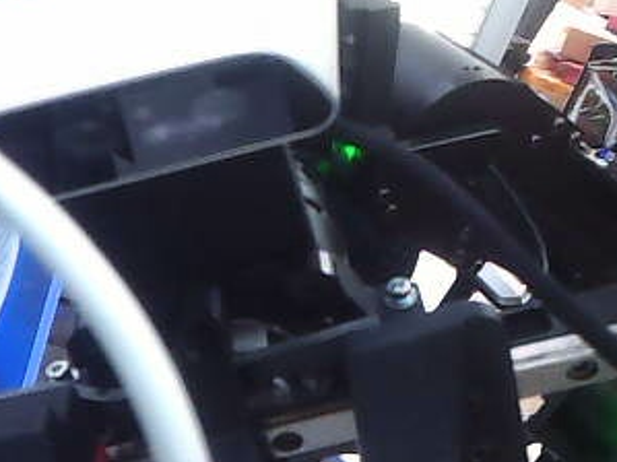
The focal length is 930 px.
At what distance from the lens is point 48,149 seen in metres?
0.115

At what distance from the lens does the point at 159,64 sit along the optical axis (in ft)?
0.367

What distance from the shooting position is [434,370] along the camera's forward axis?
6.05 inches

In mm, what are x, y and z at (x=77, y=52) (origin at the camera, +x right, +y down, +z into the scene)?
(-28, -22, 115)

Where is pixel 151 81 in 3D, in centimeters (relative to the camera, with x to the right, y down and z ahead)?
(-1.9, -1.8, 11.2)

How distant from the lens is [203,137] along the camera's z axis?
119mm

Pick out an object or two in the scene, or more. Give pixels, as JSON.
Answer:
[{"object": "cable", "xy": [112, 333]}]

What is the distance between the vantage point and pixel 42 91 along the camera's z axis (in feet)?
0.363

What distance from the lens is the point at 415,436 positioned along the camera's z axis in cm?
15.7

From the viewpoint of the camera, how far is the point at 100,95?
111 mm

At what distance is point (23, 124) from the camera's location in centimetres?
11.2
